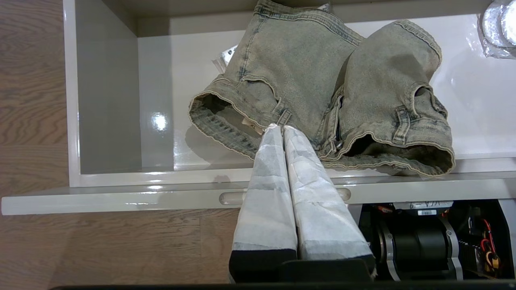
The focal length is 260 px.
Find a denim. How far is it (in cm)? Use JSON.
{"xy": [327, 81], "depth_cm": 39.3}
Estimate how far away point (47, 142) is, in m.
0.81
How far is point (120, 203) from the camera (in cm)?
23.5
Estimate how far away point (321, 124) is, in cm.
35.8
